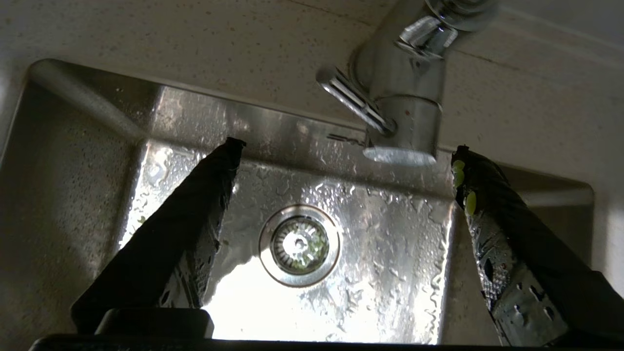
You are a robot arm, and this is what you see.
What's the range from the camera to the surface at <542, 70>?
Somewhere near 10.8 in.
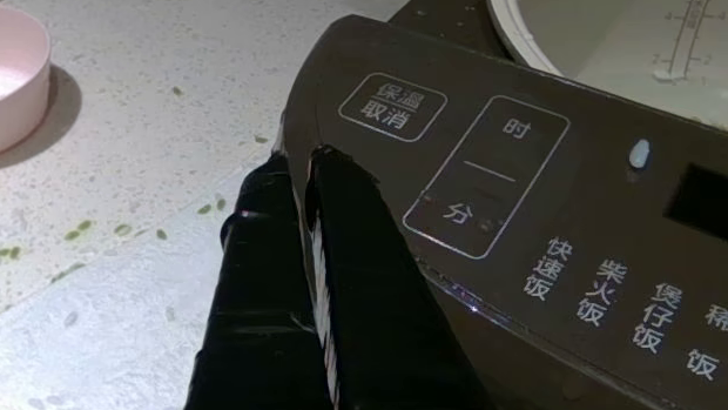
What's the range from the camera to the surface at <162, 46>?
Somewhere near 20.6 in.
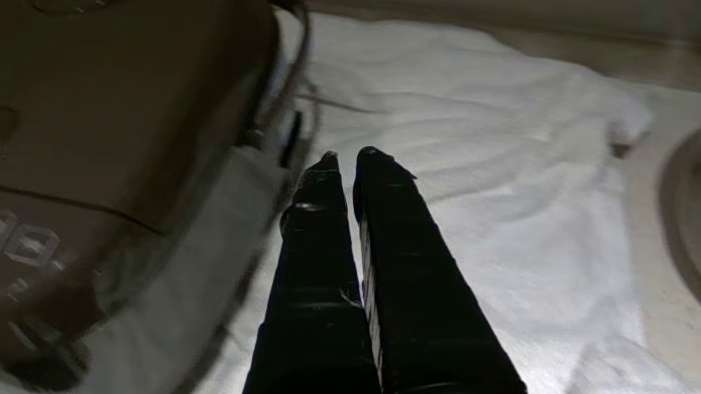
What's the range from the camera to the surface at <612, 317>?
Somewhere near 18.8 in.
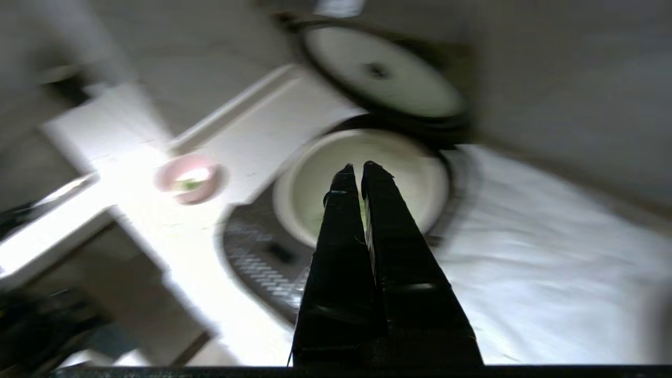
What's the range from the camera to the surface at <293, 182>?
Somewhere near 20.3 in.
